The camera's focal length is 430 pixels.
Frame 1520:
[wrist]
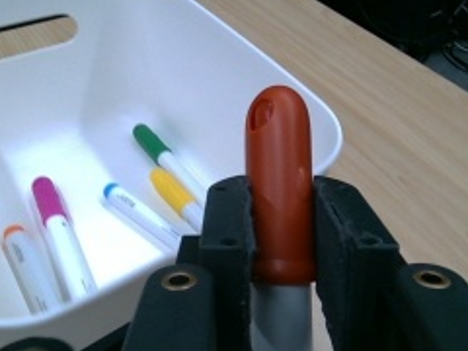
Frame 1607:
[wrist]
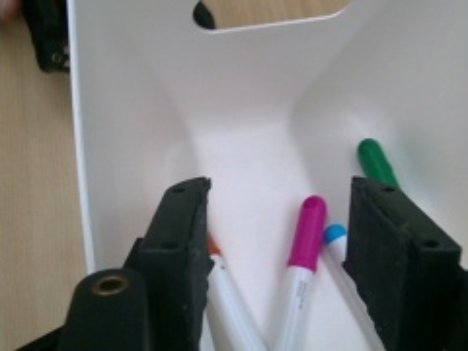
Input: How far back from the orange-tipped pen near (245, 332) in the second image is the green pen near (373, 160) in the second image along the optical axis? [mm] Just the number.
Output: 40
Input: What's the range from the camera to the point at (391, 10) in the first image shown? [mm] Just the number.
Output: 1611
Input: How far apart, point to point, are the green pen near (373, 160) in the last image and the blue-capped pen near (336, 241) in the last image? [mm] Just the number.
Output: 57
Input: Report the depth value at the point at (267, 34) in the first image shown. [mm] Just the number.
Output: 550
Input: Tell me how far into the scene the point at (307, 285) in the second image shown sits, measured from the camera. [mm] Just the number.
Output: 239
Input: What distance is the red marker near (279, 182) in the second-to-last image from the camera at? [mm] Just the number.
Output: 101
